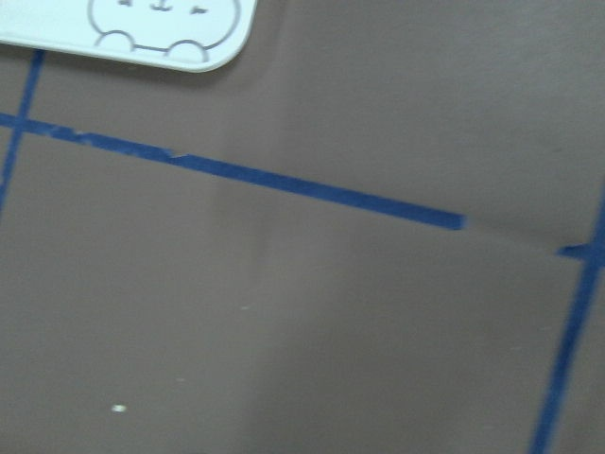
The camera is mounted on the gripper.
Report the depth value at the spot at pixel [445, 94]. Give it in cm. Number only.
27.0
What's the distance between the spot at pixel [530, 226] and the spot at pixel [463, 32] (cm)? Number only.
12.5
How far is the spot at pixel [530, 226] from where the picture was taken (cm)? Number only.
25.6
Tell me the distance from the viewpoint to the spot at pixel [29, 96]. Give it in cm. Number only.
32.4
Camera distance of the spot at pixel [84, 182] (cm)? Number only.
31.1
